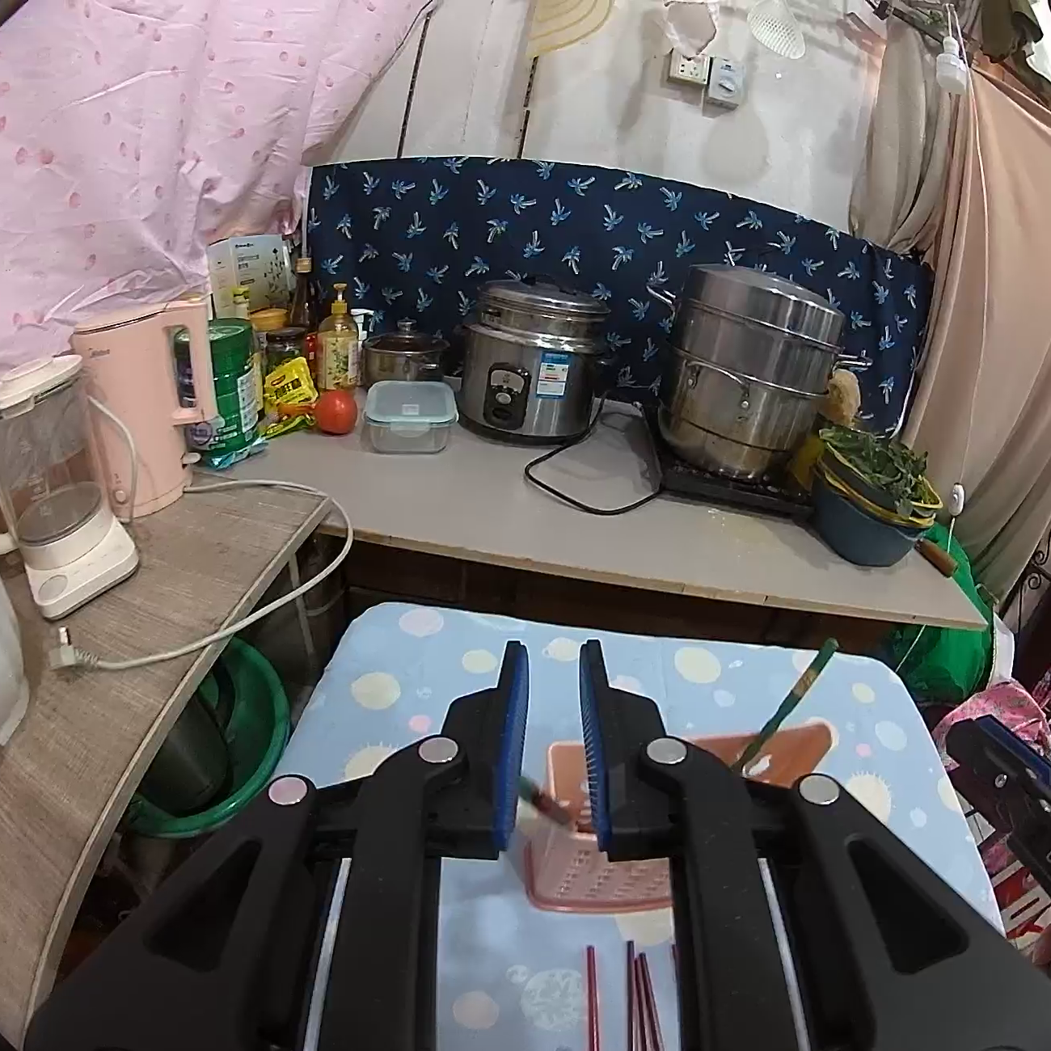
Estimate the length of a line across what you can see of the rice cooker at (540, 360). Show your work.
True size ≈ 22.6 cm
Edge pixels: (465, 355), (600, 364)
Apparent size = √((600 − 465)² + (364 − 355)²) = 135 px
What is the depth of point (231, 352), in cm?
55.7
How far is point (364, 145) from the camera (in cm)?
86.4
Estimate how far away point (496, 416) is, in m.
0.802
